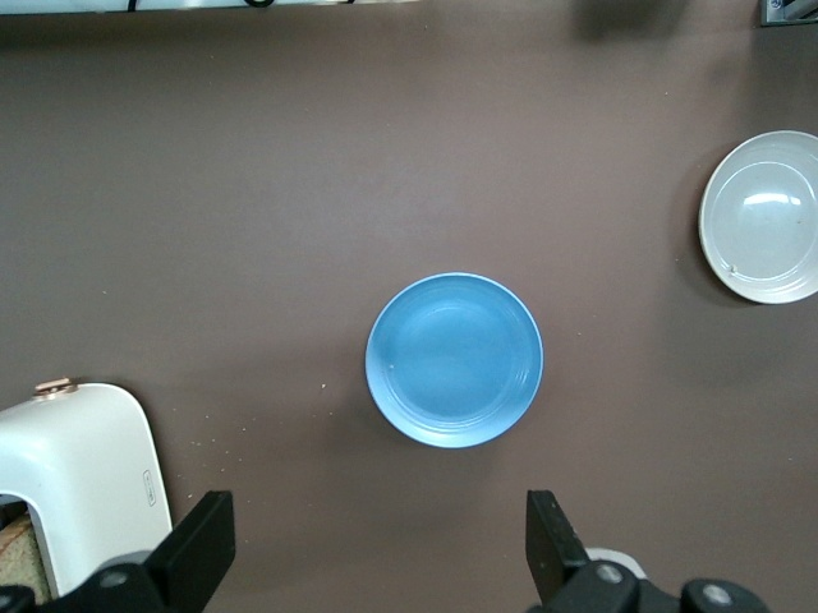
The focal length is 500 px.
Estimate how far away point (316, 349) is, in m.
0.561
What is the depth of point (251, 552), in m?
0.575
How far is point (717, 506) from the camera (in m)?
0.619
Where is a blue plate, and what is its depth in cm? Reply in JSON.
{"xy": [455, 358], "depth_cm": 56.7}
